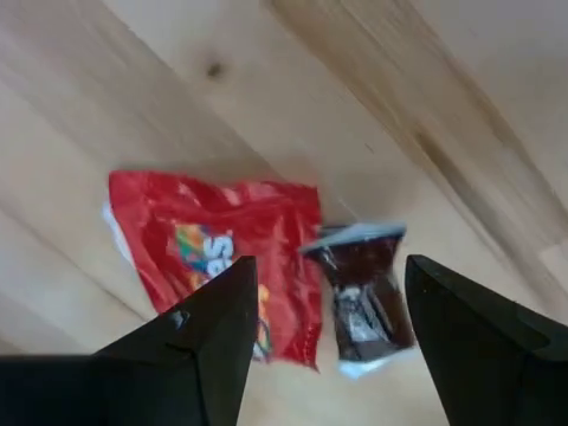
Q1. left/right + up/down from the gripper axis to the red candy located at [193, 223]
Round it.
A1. 5 cm to the left / 1 cm up

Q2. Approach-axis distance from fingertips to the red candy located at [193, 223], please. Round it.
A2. roughly 2 cm

